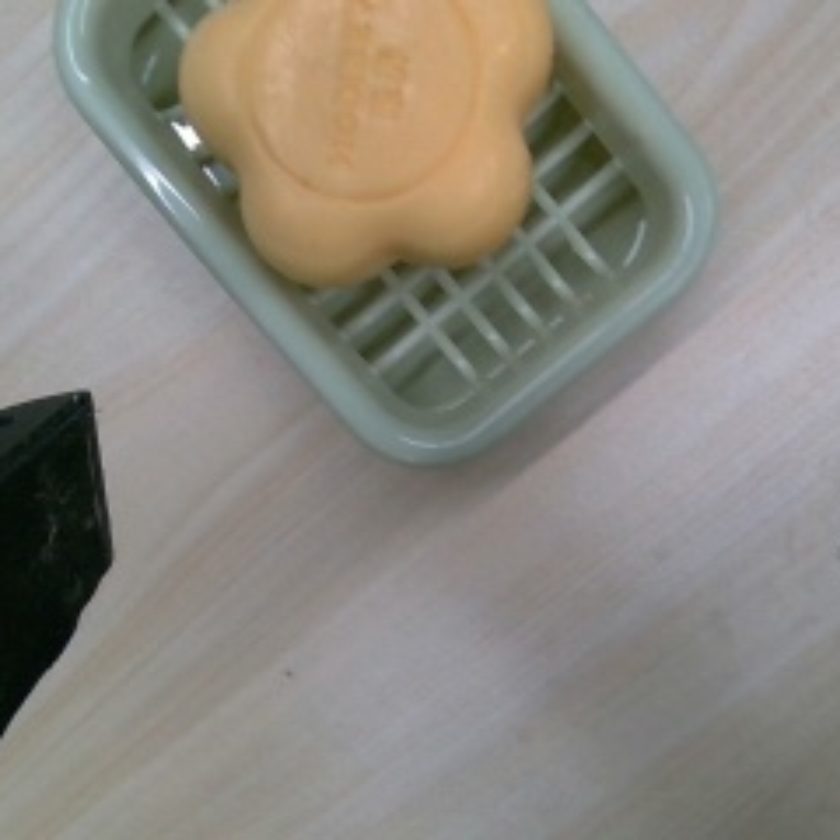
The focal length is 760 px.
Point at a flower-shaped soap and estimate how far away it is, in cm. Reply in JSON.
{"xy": [358, 99], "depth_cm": 12.3}
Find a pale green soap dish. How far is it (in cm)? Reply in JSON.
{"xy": [435, 351], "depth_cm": 17.9}
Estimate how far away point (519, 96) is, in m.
0.127
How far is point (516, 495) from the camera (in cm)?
18.4
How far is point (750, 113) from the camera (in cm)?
16.8
